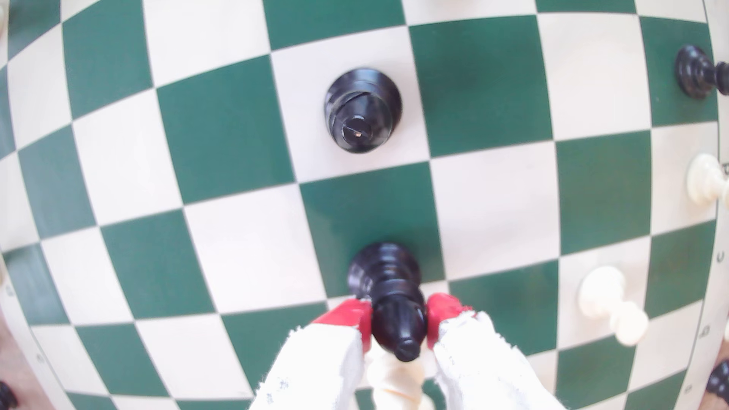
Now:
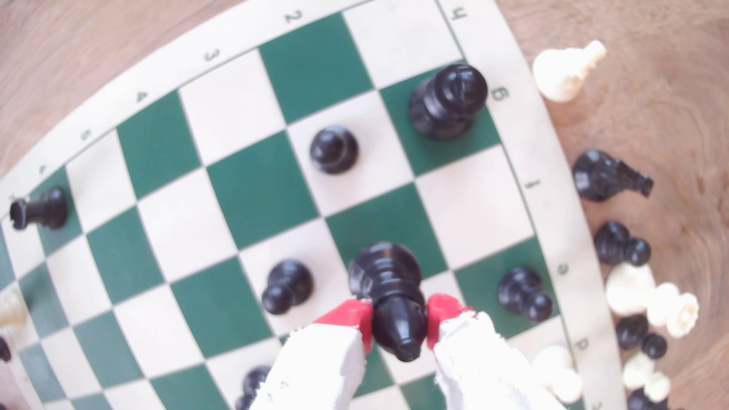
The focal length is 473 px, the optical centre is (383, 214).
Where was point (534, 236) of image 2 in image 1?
[705, 26]
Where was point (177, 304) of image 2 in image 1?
out of view
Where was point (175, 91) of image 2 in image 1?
out of view
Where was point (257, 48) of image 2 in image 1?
out of view
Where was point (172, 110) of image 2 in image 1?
out of view
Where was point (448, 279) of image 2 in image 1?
[635, 25]
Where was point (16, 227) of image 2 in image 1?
out of view
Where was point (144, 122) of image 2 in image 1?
out of view
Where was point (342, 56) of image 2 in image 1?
out of view
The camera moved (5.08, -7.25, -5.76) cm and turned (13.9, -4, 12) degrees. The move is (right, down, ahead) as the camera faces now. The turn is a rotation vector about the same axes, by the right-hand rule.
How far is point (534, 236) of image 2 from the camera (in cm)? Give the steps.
In image 1: (705, 26)
Lens distortion: too large to triangulate
Depth: about 17.9 cm
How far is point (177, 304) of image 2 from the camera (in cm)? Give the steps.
In image 1: out of view, so can't triangulate
Depth: about 18.2 cm
